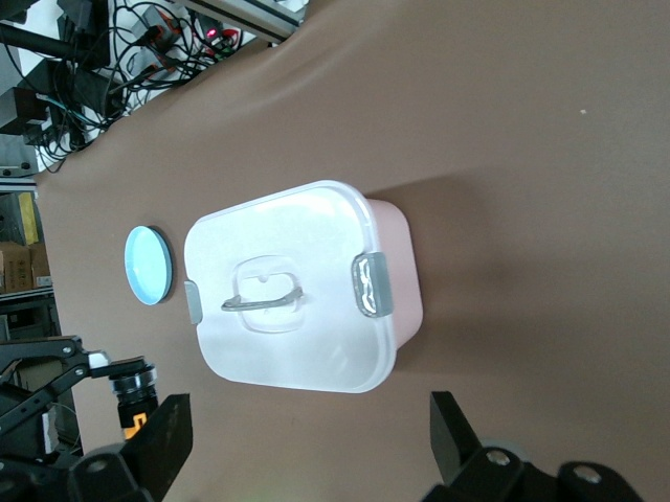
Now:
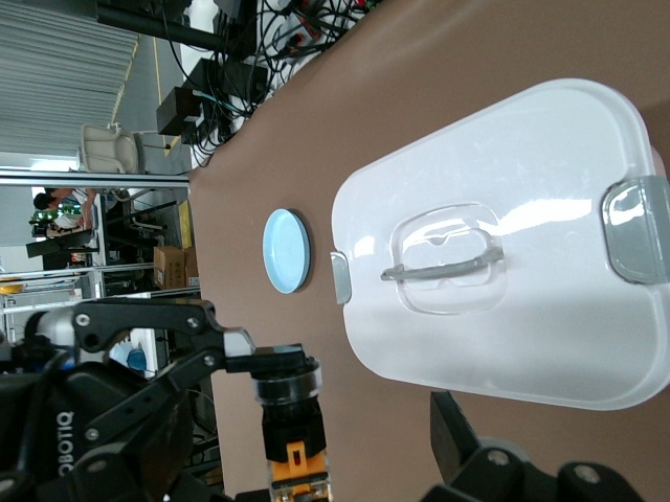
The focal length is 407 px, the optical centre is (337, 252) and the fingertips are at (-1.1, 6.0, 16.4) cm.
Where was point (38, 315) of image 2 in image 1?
out of view
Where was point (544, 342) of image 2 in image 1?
[325, 352]
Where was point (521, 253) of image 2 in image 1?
[312, 293]
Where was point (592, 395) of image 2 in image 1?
[350, 384]
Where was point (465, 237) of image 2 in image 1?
[280, 278]
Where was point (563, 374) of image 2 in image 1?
[336, 372]
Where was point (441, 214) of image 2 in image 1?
[264, 260]
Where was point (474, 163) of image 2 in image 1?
[283, 228]
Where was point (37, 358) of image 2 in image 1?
out of view
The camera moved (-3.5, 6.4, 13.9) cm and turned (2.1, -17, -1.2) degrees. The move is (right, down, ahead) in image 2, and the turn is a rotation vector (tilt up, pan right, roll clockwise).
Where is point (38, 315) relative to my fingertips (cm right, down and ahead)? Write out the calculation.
In image 1: out of view, so can't triangulate
Estimated depth ≈ 26.8 cm
Right of the camera ≈ -20.0 cm
Down from the camera ≈ 4.2 cm
From the fingertips = (right, down, depth) − fingertips = (-20.0, 4.2, 26.8) − (-1.1, 6.0, 16.4) = (-18.9, -1.8, 10.4) cm
Between the fingers? no
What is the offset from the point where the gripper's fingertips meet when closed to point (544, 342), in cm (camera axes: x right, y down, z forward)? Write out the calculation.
In image 1: (325, 352)
Lens distortion: small
With the camera's turn undone = (325, 352) rotated by (-2.1, 17, 1.2) degrees = (447, 373)
Disparity in x = 447 − 544 = -97 px
Pixels from centre = 447 − 337 = 110 px
Depth = (focal length × move right − pixels from centre × move ahead) ÷ disparity = (407 × (-3.5) − 110 × 13.9) ÷ (-97) = (-1424.5 − 1529) ÷ (-97) = -2953.5 ÷ (-97) = 30.4 cm
Right of the camera ≈ 15.6 cm
Down from the camera ≈ 6.8 cm
From the fingertips = (right, down, depth) − fingertips = (15.6, 6.8, 30.4) − (-1.1, 6.0, 16.4) = (16.7, 0.8, 14.0) cm
Between the fingers? no
